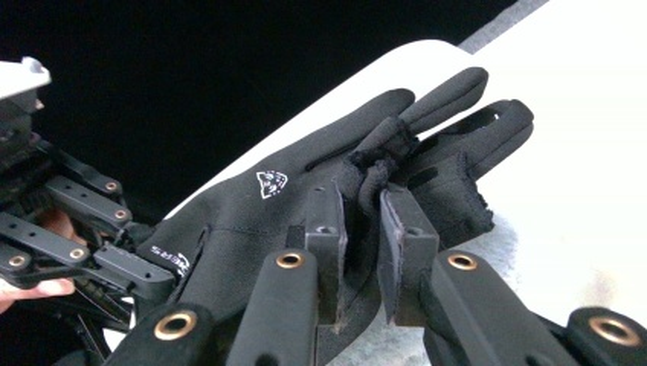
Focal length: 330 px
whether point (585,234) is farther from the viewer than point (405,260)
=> yes
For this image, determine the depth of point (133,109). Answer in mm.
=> approximately 690mm
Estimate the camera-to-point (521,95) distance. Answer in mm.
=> approximately 282mm
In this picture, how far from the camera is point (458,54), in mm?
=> approximately 208mm
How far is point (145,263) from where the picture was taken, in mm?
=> approximately 175mm
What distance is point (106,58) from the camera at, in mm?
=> approximately 607mm
